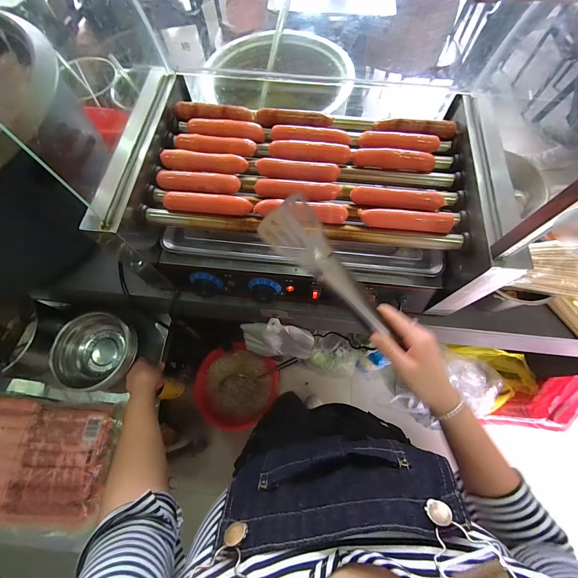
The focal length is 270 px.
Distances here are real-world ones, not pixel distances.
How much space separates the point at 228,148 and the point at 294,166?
0.350 feet

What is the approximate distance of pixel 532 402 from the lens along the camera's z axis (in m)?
0.901

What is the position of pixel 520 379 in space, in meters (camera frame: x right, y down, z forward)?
(0.836, 0.328, 0.979)

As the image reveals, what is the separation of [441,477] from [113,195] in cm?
48.4

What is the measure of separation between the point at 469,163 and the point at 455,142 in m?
0.065

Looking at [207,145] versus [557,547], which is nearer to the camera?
[557,547]

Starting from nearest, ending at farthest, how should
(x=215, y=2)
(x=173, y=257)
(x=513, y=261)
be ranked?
(x=513, y=261) → (x=173, y=257) → (x=215, y=2)

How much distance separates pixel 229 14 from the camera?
156.7 centimetres

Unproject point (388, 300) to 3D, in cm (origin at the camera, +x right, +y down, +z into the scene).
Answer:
(18.0, 2.0, 49.5)

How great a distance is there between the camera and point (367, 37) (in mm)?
1356

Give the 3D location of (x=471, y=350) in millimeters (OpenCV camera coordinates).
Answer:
(681, 229, 1017)

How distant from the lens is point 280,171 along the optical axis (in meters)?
0.411

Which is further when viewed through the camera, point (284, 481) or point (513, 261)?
point (513, 261)

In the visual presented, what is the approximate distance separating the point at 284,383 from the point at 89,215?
3.663 feet

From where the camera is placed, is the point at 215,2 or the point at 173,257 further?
the point at 215,2

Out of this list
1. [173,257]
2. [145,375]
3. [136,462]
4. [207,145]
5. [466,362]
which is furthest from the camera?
[466,362]

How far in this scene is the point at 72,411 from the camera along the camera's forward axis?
553 millimetres

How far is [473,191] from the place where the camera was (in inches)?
15.03

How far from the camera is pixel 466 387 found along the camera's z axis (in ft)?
3.410

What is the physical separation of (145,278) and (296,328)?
1.083ft

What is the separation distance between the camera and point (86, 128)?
50.1 centimetres

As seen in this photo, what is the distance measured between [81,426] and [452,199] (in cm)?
77.3

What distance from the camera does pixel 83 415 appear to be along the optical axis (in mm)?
548
